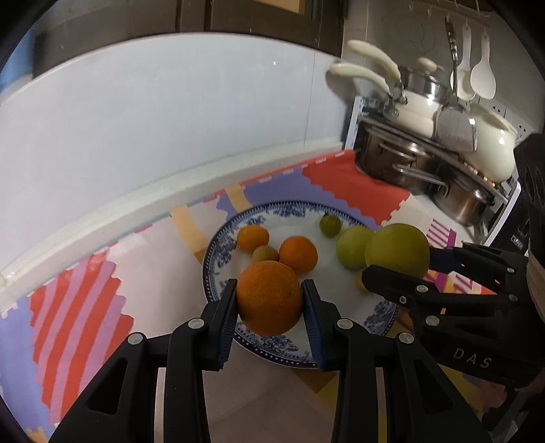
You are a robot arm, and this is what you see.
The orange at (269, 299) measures 31 mm across.
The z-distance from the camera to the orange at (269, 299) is 92 mm.
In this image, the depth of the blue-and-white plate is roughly 276 mm.
